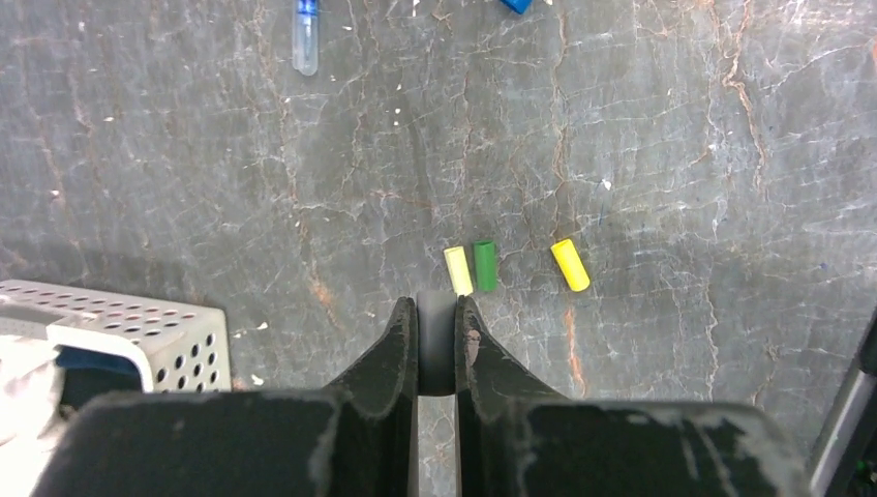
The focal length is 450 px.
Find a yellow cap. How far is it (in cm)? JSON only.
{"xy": [565, 253], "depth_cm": 26.7}
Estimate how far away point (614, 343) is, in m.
0.284
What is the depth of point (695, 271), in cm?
26.4
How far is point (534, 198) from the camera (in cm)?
26.9
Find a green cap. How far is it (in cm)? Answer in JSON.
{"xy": [482, 247], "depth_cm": 27.3}
